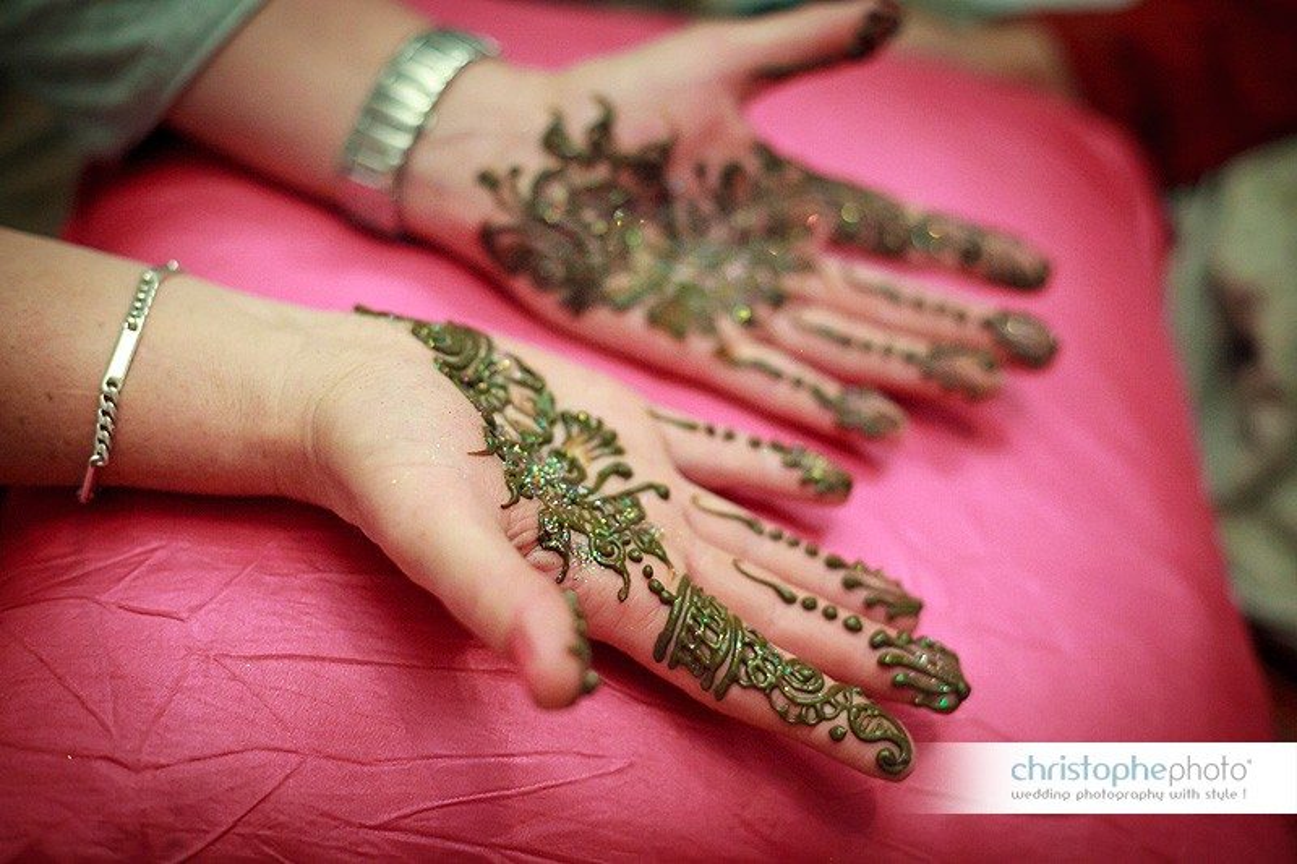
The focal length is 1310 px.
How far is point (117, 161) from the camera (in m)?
0.413
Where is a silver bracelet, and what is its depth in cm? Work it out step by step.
Position in the image: (119, 372)
Edges: (83, 501), (154, 268)
Size in pixels = √((154 - 83)² + (501 - 268)²) = 244 px
Real size ≈ 5.8 cm
Depth = focal length · real size / size in pixels = 1310 · 5.8 / 244 = 31.1 cm
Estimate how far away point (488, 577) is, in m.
0.259
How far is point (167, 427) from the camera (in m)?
0.309
